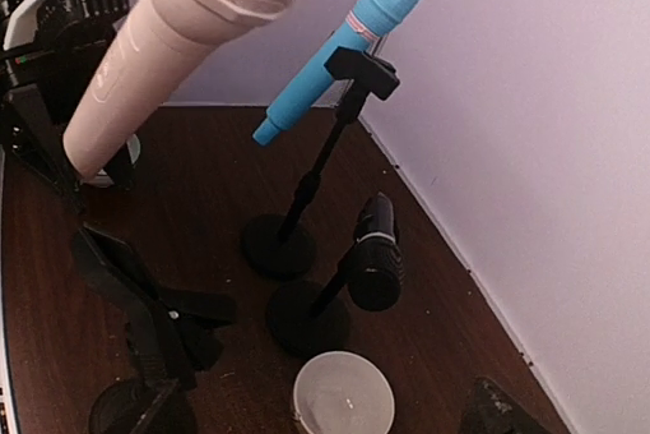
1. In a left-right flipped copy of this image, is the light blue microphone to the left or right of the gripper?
left
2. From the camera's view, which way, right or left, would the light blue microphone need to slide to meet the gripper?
left
